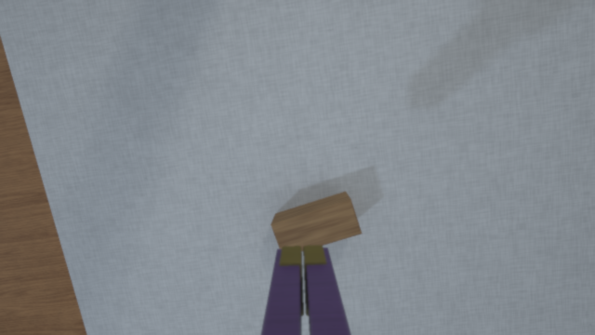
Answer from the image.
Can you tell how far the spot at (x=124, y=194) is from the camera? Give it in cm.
around 24.7 centimeters

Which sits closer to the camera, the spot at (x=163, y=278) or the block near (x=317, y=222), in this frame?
the block near (x=317, y=222)

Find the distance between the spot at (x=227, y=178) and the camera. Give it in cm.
around 24.0 centimeters

